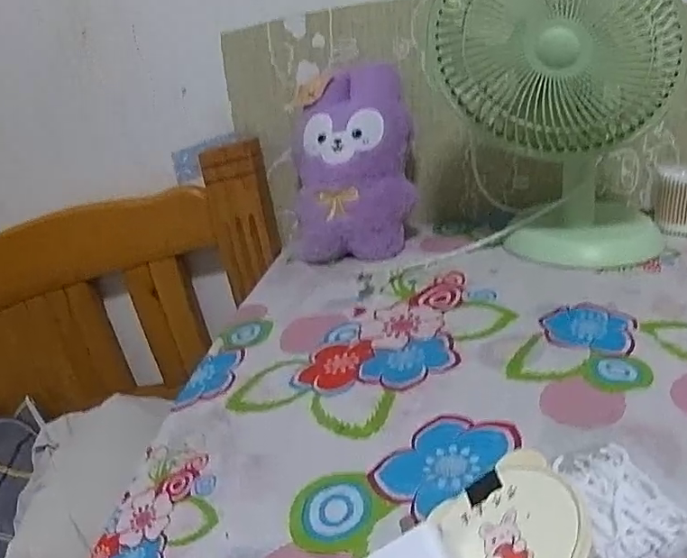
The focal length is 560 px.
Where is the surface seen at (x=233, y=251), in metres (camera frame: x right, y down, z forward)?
(-0.142, -0.039, 0.708)

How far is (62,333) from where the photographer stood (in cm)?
81.6

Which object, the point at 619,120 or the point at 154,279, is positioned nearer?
the point at 619,120

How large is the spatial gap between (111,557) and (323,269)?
0.391 metres

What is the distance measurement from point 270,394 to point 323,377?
41 mm

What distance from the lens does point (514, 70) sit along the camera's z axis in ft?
1.375

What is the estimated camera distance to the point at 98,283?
80.1cm

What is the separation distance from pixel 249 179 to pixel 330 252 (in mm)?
149

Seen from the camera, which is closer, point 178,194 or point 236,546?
point 236,546

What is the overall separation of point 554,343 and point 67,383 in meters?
0.794

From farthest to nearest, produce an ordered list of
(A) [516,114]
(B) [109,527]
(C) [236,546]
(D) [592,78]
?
(A) [516,114] > (D) [592,78] > (B) [109,527] > (C) [236,546]

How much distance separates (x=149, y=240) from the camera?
2.391 feet

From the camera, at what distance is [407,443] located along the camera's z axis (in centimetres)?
31.4

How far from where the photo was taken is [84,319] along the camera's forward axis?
0.803 metres

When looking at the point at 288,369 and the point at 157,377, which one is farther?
the point at 157,377

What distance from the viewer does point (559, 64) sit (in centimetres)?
39.9

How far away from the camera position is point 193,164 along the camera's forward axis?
0.716 m

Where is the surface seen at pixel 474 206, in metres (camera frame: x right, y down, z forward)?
(0.157, -0.092, 0.677)

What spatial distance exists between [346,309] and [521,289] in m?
0.157

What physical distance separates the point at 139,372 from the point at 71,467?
1.240ft

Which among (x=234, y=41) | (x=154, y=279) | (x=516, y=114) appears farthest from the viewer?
(x=154, y=279)

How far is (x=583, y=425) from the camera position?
0.293 meters

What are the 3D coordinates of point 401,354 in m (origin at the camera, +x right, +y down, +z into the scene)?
(0.044, 0.057, 0.410)
